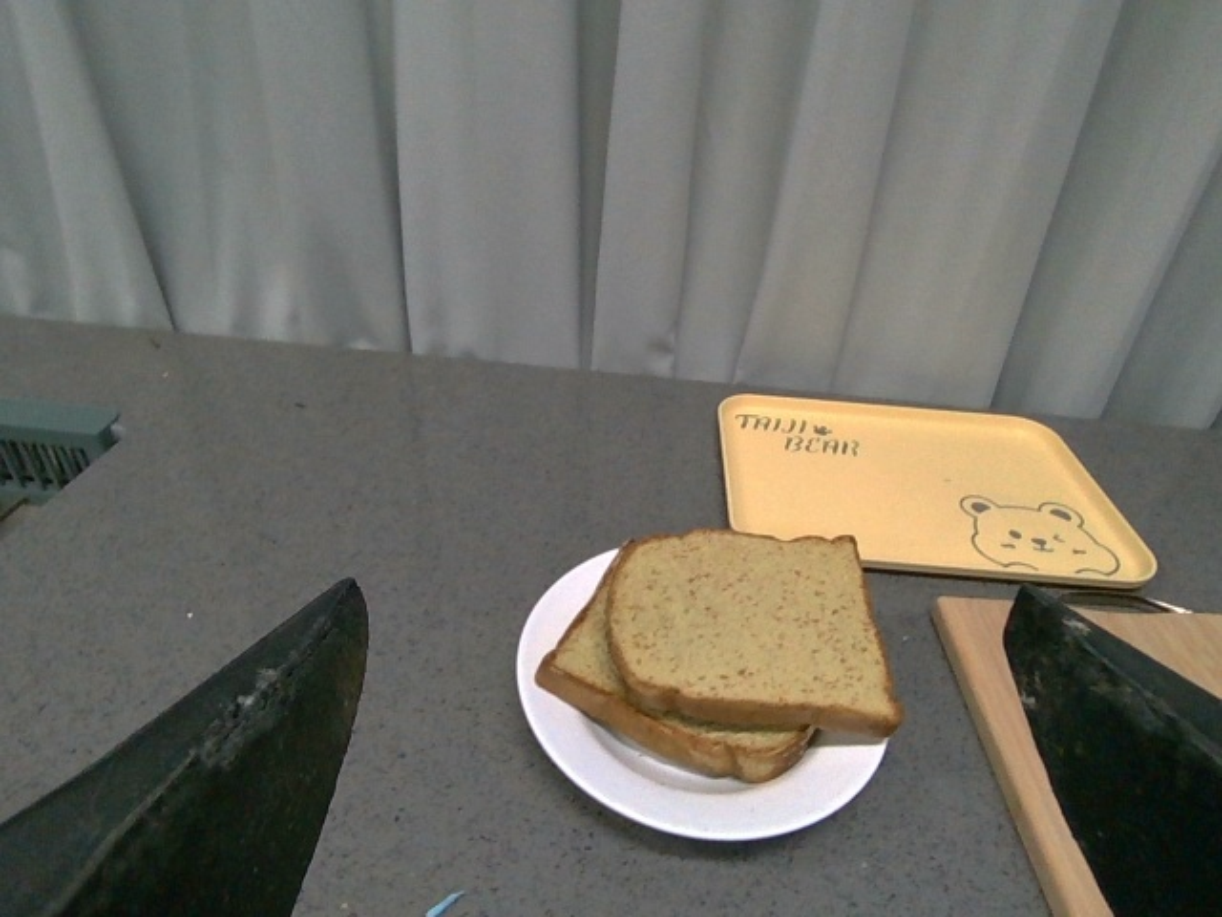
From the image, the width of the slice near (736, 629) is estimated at 5.6 in.
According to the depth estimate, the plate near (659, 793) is 14.0 in from the camera.
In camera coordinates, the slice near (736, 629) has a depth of 15.2 in.
